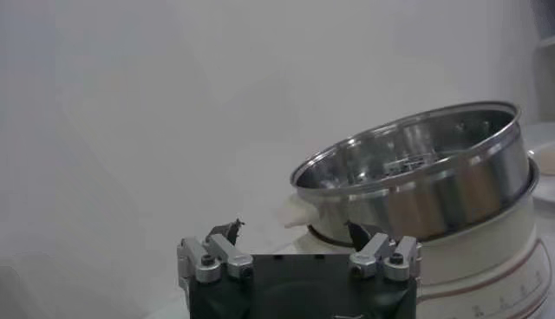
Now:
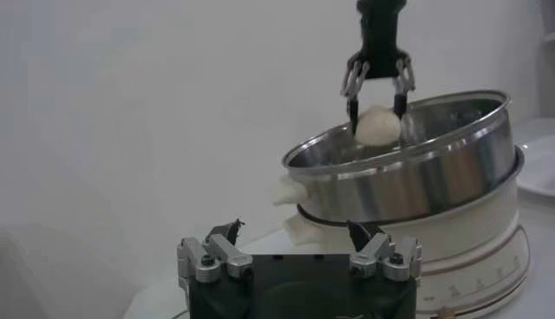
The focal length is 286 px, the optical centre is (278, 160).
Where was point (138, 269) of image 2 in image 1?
[144, 293]
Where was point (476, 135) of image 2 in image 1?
[490, 151]
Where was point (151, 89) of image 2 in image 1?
[152, 111]
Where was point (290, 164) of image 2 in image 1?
[298, 183]
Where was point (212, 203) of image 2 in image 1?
[218, 222]
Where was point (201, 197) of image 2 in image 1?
[206, 217]
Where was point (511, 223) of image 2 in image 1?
[529, 238]
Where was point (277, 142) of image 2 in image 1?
[280, 158]
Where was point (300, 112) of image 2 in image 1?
[303, 127]
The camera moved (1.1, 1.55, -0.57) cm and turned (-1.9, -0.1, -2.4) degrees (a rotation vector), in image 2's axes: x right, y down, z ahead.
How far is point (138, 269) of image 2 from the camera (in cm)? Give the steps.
Same point in image 1: (144, 293)
Lens distortion: small
Without the rotation = (144, 293) rotated by (1.9, 0.1, 2.4) degrees = (141, 276)
Shift in y = 276 - 269 = 7 px, too small to triangulate
Depth by eye ≈ 67.4 cm
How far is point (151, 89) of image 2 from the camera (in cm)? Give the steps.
Same point in image 1: (152, 111)
Lens distortion: small
Without the rotation = (152, 111) rotated by (1.9, 0.1, 2.4) degrees = (154, 96)
Shift in y = 96 - 89 = 7 px, too small to triangulate
Depth by eye ≈ 60.4 cm
